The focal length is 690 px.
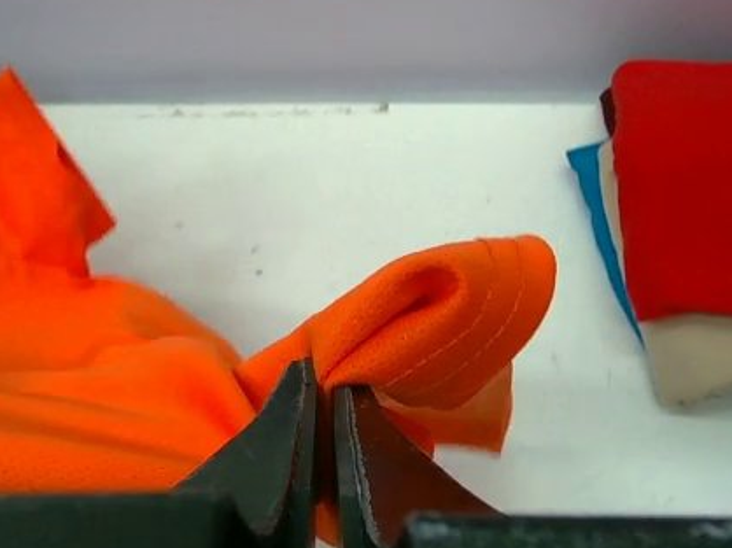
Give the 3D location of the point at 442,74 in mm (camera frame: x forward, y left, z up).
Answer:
(706, -76, 201)

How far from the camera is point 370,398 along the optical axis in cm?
11.9

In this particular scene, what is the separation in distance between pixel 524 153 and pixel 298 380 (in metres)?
0.570

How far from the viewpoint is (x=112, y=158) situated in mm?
744

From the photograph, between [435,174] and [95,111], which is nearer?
[435,174]

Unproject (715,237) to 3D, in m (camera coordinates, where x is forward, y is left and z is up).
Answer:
(0.480, -0.238, 0.025)

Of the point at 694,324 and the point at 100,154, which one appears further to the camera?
the point at 100,154

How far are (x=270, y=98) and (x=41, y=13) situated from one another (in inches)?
10.13

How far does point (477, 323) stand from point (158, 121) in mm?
694

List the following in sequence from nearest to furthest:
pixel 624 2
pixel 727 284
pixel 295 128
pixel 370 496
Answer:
pixel 370 496 → pixel 727 284 → pixel 624 2 → pixel 295 128

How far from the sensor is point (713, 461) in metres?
0.497

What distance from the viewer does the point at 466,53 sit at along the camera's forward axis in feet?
2.234

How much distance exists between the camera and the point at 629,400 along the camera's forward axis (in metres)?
0.528

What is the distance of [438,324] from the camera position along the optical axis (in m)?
0.133

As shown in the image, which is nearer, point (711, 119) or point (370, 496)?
point (370, 496)

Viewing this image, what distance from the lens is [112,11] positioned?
69.9cm

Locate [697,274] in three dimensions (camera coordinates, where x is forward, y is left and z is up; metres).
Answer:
(0.474, -0.224, 0.000)

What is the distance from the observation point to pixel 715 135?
518 millimetres

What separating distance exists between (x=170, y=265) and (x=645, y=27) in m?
0.486

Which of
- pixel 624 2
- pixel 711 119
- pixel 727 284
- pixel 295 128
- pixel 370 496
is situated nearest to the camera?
pixel 370 496

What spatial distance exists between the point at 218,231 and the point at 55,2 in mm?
300

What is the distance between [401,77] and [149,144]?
281 millimetres

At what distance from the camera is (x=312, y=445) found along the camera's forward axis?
95 mm
